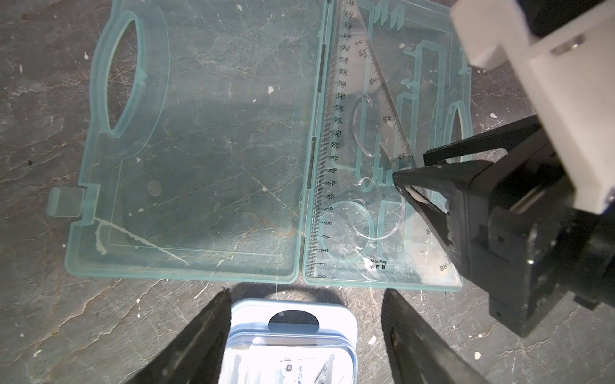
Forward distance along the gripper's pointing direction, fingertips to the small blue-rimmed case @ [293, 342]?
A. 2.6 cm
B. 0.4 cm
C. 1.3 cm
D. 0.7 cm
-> A. 2.6 cm
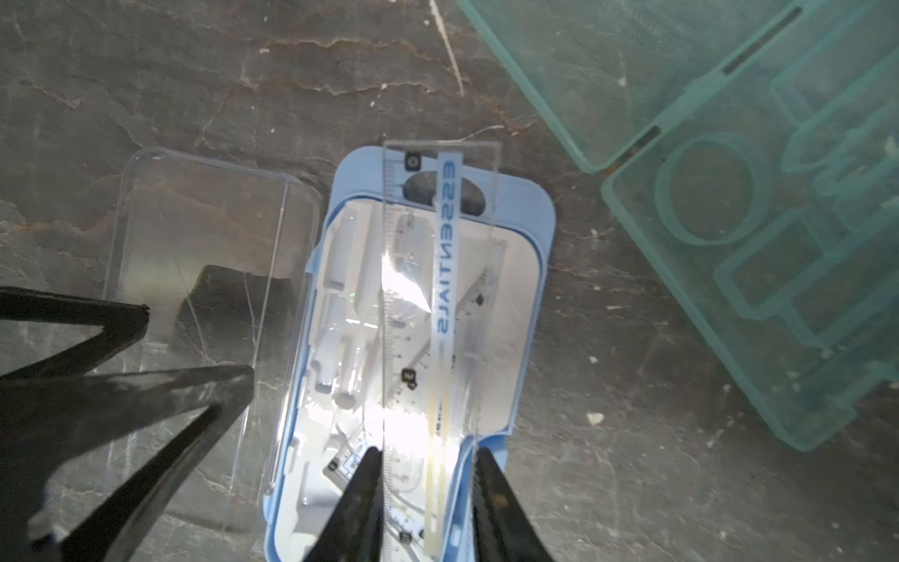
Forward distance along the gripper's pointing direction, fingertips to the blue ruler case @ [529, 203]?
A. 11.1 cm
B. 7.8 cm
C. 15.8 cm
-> B. 7.8 cm
